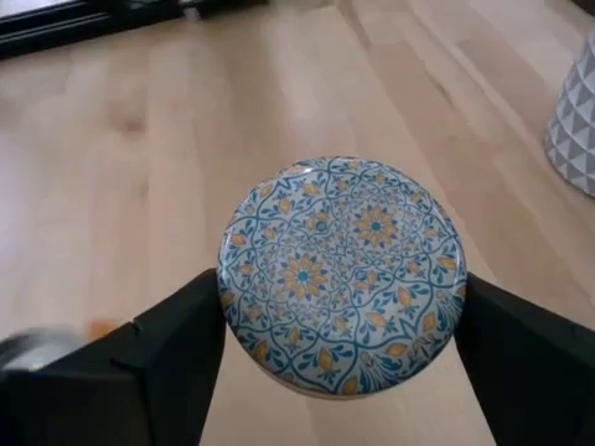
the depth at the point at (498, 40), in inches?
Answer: 16.2 in
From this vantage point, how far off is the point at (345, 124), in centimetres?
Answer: 36.9 cm
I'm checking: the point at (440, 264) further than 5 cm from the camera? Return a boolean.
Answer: true
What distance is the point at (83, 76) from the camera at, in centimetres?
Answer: 47.4 cm
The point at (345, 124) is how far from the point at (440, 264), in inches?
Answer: 11.3 in
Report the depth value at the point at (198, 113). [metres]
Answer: 0.406 m
